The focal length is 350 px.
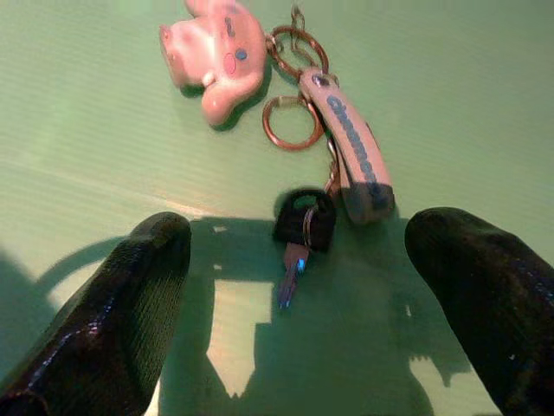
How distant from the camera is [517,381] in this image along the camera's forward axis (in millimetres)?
63

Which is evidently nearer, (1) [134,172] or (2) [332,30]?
(1) [134,172]

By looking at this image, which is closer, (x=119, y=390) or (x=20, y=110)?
(x=119, y=390)

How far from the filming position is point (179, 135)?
12.5 cm

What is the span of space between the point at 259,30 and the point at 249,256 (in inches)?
3.09

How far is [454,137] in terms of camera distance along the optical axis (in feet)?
0.47

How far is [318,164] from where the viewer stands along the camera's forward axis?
0.13 meters

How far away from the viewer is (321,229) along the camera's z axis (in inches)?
4.58

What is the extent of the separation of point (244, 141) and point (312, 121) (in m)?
0.03

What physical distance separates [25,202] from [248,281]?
0.07 m

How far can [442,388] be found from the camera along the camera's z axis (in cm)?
11.2

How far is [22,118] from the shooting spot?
0.390ft

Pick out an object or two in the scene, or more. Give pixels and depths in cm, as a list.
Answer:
- short strap (351, 157): 12.1 cm
- pale pink animal-shaped charm (216, 51): 11.7 cm
- keys (299, 235): 11.6 cm

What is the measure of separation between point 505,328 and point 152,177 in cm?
10.6

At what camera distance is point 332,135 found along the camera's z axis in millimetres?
130

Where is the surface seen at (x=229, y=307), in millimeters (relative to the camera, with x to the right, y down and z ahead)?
(-15, 33, 111)

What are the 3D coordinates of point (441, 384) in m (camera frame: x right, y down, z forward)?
(0.053, 0.058, 0.113)

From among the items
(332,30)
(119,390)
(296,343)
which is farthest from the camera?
(332,30)
